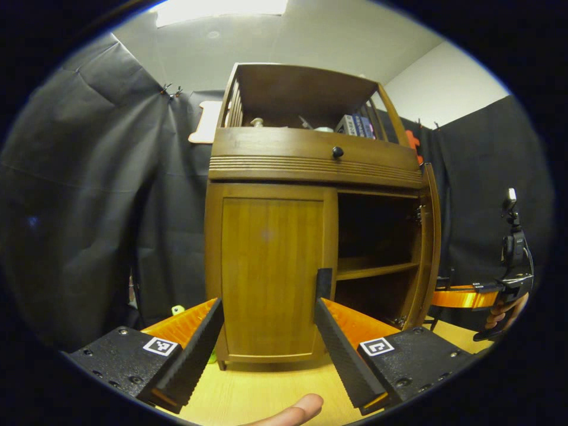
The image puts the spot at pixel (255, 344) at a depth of 0.337 metres.
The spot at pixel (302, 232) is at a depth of 0.378 metres.
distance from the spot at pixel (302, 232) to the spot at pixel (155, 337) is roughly 0.336 metres
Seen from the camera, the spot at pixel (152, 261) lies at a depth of 0.602 metres.
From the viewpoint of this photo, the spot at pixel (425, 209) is 0.404 metres away.
